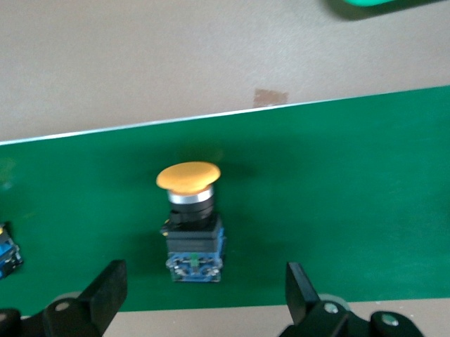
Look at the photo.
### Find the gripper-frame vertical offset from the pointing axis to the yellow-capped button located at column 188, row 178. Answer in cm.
5.3 up

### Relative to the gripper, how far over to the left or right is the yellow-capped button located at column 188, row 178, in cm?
1.3 to the left

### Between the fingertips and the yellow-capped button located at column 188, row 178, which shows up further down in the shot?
the fingertips

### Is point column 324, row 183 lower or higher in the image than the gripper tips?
higher

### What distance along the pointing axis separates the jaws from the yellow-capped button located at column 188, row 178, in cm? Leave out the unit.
1.0

